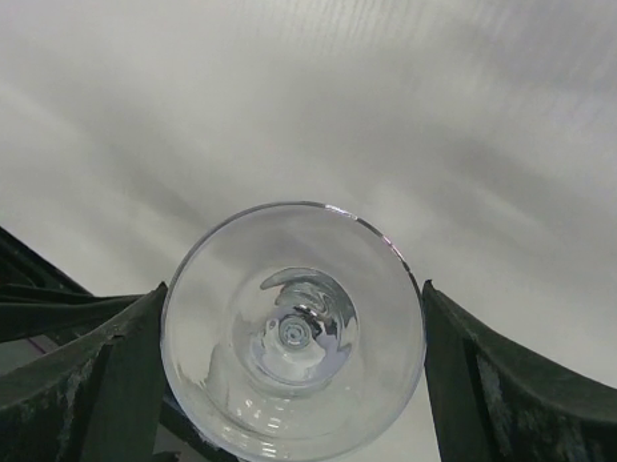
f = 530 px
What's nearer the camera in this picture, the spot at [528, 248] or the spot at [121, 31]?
the spot at [528, 248]
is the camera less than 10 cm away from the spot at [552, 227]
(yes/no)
no
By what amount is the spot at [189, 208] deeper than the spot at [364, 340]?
approximately 17.3 cm
